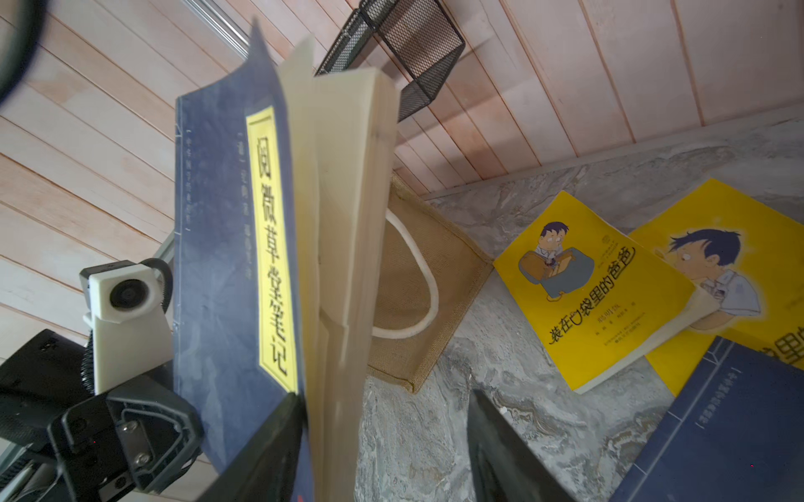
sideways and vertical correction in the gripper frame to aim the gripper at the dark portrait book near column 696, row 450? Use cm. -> Right by 23.7 centimeters; down by 13.9 centimeters
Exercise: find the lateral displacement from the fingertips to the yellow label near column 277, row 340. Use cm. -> Left by 4.1 centimeters
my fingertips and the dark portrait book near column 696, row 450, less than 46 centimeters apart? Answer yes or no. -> Yes
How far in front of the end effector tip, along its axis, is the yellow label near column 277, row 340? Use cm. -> 1.7 centimeters
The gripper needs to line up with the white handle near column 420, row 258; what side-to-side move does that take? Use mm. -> Right by 41 millimeters
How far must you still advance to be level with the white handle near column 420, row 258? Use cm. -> 26.7 centimeters
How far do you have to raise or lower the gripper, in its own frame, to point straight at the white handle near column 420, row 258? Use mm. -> Down by 92 millimeters
